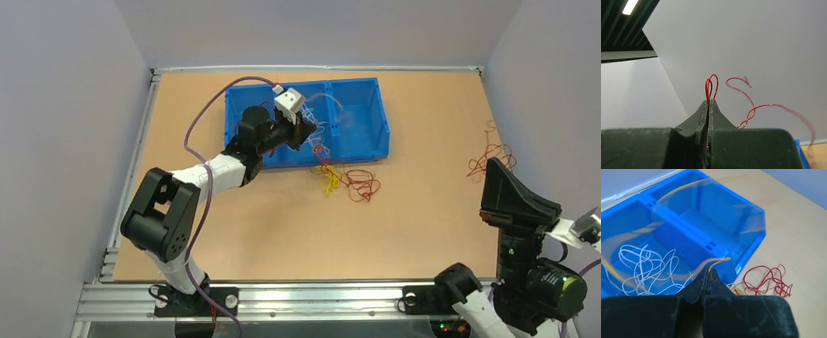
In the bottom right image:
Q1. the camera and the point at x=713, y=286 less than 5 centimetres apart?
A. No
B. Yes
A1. A

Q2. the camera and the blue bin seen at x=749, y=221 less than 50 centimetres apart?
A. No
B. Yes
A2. B

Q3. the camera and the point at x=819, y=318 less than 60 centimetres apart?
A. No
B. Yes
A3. B

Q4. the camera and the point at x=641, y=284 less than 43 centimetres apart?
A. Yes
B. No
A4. A

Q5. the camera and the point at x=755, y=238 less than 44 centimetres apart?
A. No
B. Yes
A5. B

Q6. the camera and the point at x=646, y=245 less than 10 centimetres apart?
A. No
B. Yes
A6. A

